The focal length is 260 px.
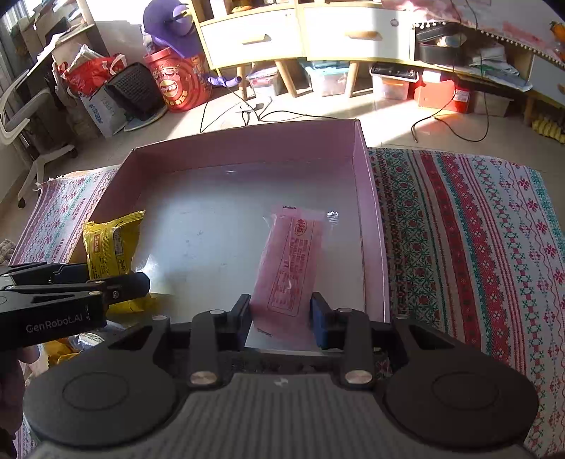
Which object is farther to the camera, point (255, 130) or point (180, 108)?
point (180, 108)

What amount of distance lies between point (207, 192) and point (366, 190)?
0.505 ft

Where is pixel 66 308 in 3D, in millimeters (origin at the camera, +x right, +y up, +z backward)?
(-105, -34, -94)

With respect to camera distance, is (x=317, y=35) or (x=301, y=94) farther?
(x=301, y=94)

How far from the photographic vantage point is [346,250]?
19.2 centimetres

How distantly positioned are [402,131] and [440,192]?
2.284ft

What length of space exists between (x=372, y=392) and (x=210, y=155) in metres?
0.26

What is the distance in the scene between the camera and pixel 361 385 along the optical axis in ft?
0.17

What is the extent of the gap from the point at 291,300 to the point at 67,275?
0.589 feet

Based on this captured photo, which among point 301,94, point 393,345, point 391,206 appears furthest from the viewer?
point 301,94

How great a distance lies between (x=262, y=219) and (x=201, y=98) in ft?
3.74

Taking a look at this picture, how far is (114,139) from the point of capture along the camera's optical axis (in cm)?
115.4

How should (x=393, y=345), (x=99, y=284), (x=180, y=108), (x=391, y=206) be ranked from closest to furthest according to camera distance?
(x=393, y=345) < (x=99, y=284) < (x=391, y=206) < (x=180, y=108)

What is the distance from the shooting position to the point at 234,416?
4.4cm

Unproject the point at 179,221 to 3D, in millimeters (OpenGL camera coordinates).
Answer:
(-96, 17, -239)

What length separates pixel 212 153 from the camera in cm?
25.9

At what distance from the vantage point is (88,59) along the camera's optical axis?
33.57 inches

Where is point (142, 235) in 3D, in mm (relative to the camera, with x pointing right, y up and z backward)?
(-138, 4, -238)

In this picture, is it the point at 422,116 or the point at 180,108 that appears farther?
the point at 180,108

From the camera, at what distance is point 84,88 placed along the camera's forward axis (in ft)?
3.00

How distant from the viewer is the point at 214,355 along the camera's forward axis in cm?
6.7

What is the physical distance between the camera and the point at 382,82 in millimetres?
829

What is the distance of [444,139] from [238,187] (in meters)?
0.81
